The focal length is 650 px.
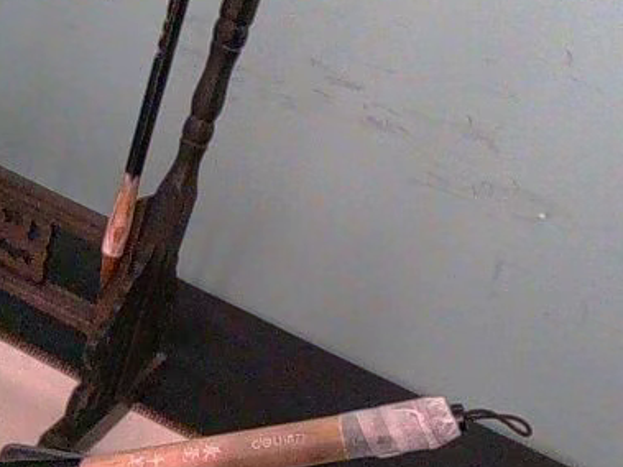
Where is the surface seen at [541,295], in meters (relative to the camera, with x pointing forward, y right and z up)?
(0.421, 0.151, -0.041)

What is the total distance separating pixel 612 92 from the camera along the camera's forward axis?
14.91 inches

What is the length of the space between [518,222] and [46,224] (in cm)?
27.8

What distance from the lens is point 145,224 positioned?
0.28 metres

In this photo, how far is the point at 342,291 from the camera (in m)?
0.46

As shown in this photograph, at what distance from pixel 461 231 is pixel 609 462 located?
0.20 meters

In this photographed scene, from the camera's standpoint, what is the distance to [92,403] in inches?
11.36

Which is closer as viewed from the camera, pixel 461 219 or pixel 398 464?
pixel 398 464

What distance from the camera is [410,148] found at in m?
0.42

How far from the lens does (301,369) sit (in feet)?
1.43

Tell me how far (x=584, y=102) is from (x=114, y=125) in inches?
12.48

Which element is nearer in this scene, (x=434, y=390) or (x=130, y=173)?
(x=130, y=173)

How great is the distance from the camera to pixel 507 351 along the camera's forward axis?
43.8 cm

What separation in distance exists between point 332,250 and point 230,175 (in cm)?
8.9

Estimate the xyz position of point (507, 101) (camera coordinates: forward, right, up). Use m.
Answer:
(0.397, 0.118, 0.079)

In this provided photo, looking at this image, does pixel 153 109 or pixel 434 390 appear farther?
pixel 434 390

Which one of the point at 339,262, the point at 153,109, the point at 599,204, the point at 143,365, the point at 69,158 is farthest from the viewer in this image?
the point at 69,158

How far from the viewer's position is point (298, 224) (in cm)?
45.7

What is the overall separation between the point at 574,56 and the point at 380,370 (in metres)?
0.24

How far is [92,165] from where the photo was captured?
0.49 m

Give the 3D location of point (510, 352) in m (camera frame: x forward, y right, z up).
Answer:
(0.437, 0.137, -0.082)

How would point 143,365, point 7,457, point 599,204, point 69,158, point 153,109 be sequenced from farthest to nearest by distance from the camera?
point 69,158, point 599,204, point 143,365, point 153,109, point 7,457

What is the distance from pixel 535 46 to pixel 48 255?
11.47 inches
